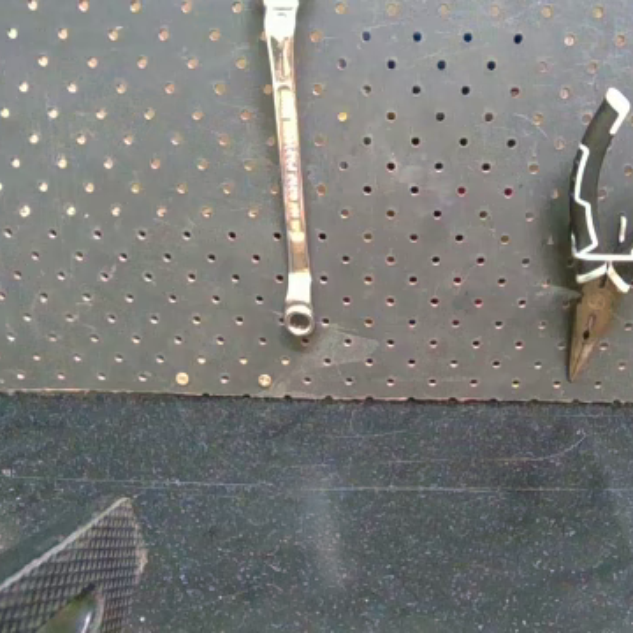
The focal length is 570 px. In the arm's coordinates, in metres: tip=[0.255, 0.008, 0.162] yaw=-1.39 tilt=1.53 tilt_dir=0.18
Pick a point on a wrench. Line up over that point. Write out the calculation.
Wrench: at (291, 159)
Going straight down, the gripper lands: below the picture
Error right in the picture ~ -0.075 m
Error up in the picture ~ 0.238 m
Picture right, in the arm's axes = (cos(yaw), sin(yaw)) = (cos(-1.39), sin(-1.39)) = (0.180, -0.984)
Picture up, in the arm's axes = (-sin(yaw), cos(yaw)) = (0.984, 0.180)
Move = error right * picture right + error up * picture up = -0.075 * (0.180, -0.984) + 0.238 * (0.984, 0.180) = (0.221, 0.117) m
New position = tip + move = (0.255, 0.008) + (0.221, 0.117) = (0.476, 0.125) m
Length of the move = sqrt(0.221**2 + 0.117**2) = 0.250 m
Lined up before the move (within 0.02 m)? 0.250 >= 0.02, so no
